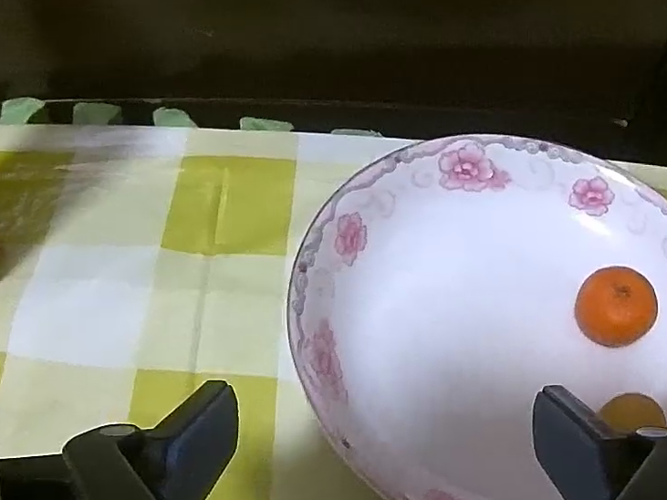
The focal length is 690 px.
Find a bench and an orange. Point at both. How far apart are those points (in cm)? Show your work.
Bench: pixel (99, 299), depth ≈ 26.5 cm
Orange: pixel (616, 307), depth ≈ 25.7 cm
Offset in the image plane ≈ 20.8 cm
Depth offset = 26.5 - 25.7 = 0.8 cm
Distance = sqrt(offset in the image plane^2 + depth offset^2) = sqrt(20.8^2 + 0.8^2) = 20.8 cm
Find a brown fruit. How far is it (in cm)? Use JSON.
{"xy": [633, 411], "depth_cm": 23.1}
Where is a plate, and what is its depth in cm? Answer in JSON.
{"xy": [354, 263], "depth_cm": 27.2}
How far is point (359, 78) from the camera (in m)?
0.357
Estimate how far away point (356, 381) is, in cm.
24.3
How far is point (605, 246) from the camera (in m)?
0.298
